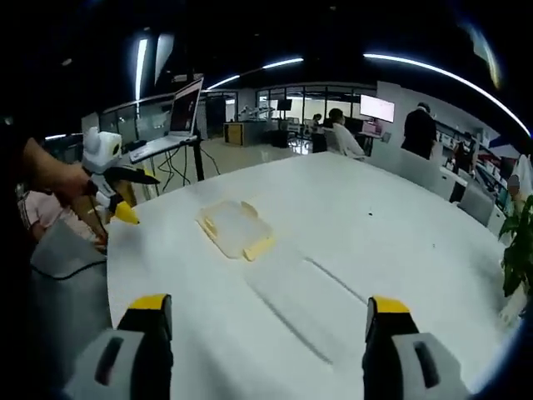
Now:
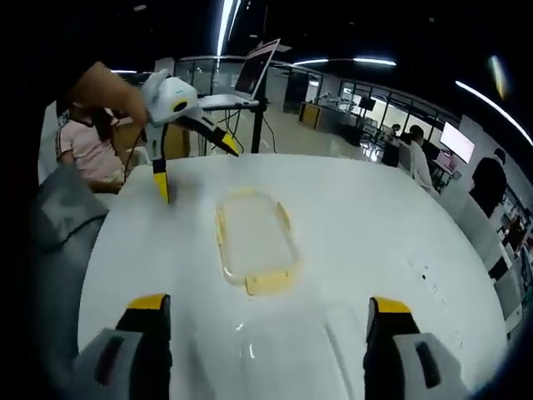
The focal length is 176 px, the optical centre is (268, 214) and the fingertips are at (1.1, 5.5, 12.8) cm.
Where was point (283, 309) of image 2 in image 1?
[276, 259]
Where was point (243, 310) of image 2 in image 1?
[250, 270]
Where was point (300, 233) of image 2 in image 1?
[266, 216]
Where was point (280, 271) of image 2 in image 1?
[262, 238]
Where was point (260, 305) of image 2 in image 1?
[257, 263]
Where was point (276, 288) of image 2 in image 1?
[265, 249]
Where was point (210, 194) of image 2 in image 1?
[186, 215]
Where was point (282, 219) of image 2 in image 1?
[249, 210]
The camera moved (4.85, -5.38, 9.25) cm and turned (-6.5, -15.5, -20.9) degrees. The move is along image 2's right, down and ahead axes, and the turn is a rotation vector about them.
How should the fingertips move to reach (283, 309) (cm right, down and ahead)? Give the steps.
Match in image 1: (276, 259)
Lens distortion: too large to triangulate
Depth by eye ≈ 18.6 cm
Right of the camera ≈ 1.8 cm
Down from the camera ≈ 11.3 cm
Offset = (right, down, depth) - fingertips = (1.8, 11.3, 18.6) - (1.1, 5.5, 12.8) = (0.7, 5.8, 5.8) cm
Between the fingers? no
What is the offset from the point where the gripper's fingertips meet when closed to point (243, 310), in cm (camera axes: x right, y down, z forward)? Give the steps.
Match in image 1: (250, 270)
Lens distortion: too large to triangulate
Depth by eye ≈ 17.9 cm
Right of the camera ≈ -2.8 cm
Down from the camera ≈ 11.0 cm
Offset = (right, down, depth) - fingertips = (-2.8, 11.0, 17.9) - (1.1, 5.5, 12.8) = (-3.9, 5.5, 5.1) cm
Between the fingers? no
